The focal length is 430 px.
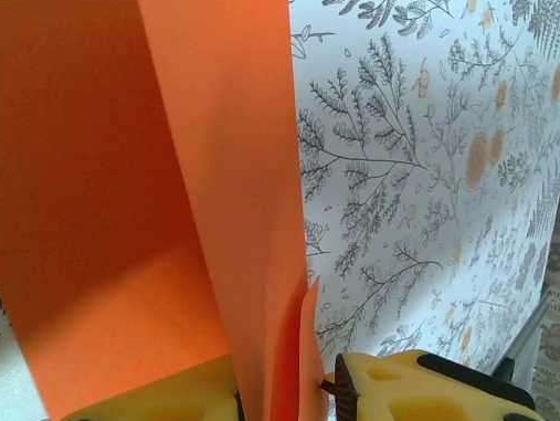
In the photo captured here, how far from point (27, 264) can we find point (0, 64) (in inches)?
1.62

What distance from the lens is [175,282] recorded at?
12.2 cm

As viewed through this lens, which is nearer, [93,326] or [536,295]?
[93,326]

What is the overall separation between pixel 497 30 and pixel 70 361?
301mm

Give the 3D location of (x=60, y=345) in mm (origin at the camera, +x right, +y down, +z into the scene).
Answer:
(-53, 32, 103)

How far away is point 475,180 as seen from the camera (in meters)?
0.301

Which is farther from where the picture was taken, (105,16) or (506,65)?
(506,65)

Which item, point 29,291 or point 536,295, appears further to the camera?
point 536,295

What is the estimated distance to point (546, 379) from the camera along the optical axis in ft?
2.230

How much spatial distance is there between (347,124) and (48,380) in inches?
5.21

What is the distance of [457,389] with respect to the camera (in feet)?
0.229

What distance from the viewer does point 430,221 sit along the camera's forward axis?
256 mm

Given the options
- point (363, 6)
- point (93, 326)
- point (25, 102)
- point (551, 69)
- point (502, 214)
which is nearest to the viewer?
point (25, 102)

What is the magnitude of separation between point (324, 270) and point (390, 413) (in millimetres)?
117

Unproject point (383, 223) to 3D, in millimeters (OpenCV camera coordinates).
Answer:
(52, 7, 212)

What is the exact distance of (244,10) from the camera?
0.373 ft

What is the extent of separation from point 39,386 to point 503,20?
321 millimetres

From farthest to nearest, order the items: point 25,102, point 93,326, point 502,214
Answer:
point 502,214 → point 93,326 → point 25,102

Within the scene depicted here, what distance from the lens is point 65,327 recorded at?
4.06 inches

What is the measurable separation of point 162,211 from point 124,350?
1.53 inches

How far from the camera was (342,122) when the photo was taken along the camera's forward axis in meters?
0.171

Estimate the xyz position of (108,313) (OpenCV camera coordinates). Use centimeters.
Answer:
(-4.4, 2.6, 11.0)

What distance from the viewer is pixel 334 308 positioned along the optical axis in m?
0.194
